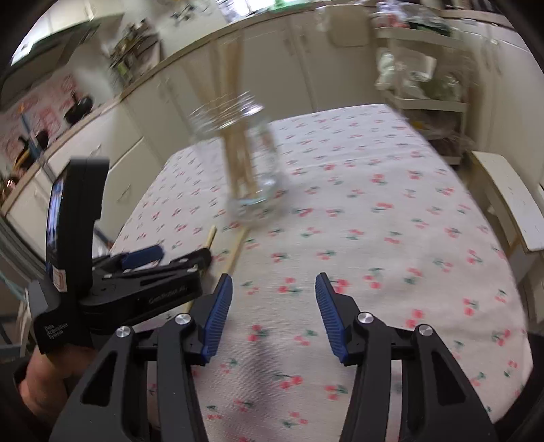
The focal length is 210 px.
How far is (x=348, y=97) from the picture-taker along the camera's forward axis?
2.630 feet

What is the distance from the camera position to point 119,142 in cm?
97.3

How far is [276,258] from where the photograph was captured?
7.15 inches

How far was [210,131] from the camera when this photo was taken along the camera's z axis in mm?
176

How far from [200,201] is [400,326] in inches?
10.91

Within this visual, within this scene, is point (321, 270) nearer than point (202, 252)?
Yes

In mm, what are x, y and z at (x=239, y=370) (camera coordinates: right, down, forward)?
(-24, 101, 121)

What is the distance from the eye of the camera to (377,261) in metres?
0.147

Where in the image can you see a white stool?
[510,201]

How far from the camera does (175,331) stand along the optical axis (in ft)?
0.223

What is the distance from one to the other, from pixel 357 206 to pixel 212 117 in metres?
0.162

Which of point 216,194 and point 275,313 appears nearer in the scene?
point 275,313

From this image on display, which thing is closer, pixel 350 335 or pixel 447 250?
pixel 350 335

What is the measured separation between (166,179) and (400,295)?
1.387 feet

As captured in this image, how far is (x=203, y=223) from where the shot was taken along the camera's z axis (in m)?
0.248

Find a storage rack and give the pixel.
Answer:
[425,78]

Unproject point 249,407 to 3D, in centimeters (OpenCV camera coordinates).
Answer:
(-1.6, 11.9, 10.0)

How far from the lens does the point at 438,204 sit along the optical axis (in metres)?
0.156

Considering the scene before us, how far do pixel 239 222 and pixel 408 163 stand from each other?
21.5cm
